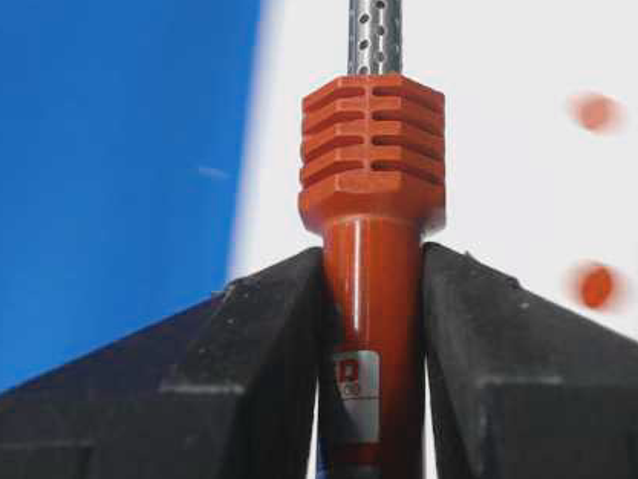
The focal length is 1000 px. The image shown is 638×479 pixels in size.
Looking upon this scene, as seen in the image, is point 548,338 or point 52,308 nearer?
point 548,338

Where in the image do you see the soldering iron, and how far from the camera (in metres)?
(371, 311), 0.147 metres

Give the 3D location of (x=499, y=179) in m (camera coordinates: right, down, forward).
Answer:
(0.061, -0.020, 0.334)

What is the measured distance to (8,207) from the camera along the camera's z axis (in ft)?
1.128

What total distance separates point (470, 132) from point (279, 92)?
0.070 m

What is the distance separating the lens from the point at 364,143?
0.152 metres

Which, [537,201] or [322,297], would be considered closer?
[322,297]

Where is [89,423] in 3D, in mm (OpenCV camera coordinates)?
(-18, 15, 80)

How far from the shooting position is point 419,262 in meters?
0.153

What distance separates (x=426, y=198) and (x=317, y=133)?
2.0cm

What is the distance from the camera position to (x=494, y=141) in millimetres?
341

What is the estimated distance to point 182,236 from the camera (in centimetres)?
33.8

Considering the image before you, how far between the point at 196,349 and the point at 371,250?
2.18 inches

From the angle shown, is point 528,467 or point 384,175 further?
point 384,175

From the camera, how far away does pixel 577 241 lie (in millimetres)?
324

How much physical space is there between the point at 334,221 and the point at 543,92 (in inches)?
8.40

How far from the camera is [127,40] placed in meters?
0.369

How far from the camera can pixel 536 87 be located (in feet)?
1.138
